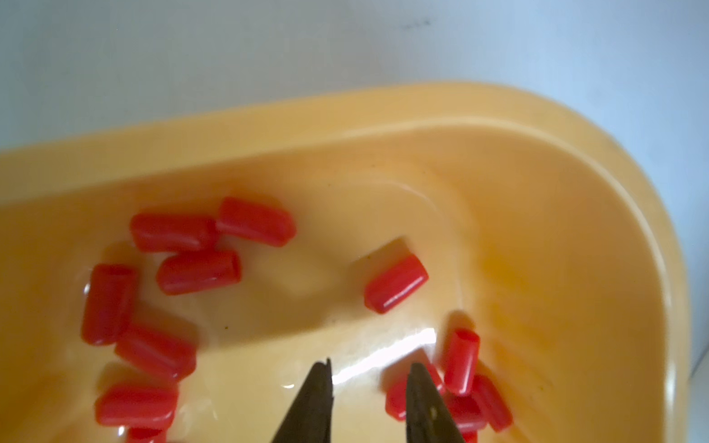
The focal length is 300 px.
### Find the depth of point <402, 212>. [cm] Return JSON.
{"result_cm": 10.9}

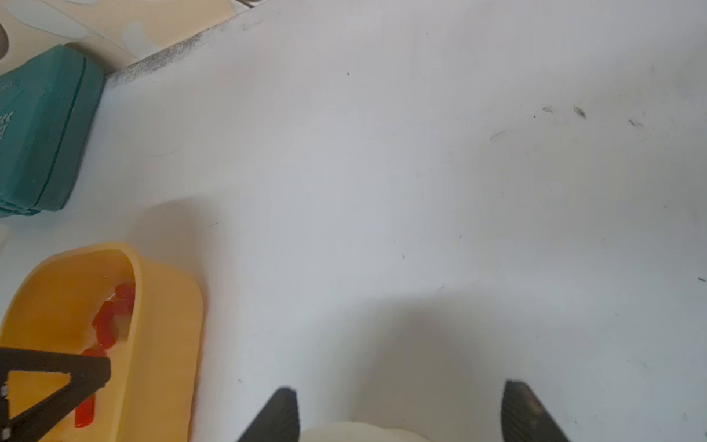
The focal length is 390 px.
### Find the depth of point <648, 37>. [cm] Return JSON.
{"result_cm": 21.9}

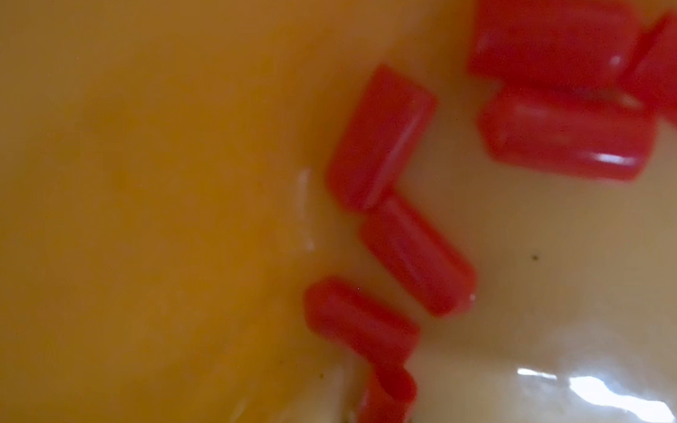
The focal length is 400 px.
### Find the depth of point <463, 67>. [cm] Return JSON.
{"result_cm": 6.4}

